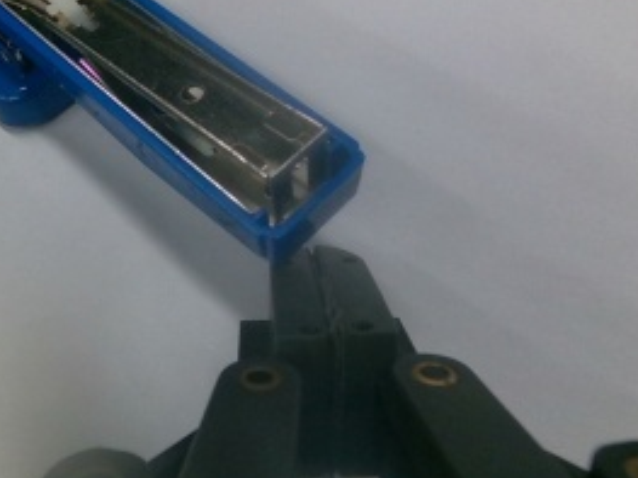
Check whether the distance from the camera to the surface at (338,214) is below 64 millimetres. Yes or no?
no
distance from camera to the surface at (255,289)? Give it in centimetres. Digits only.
11.4
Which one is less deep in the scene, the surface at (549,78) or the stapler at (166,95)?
stapler at (166,95)
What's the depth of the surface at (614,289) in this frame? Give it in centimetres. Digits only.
11.6
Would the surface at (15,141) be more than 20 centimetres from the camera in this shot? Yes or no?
no
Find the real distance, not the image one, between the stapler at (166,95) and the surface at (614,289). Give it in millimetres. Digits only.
99
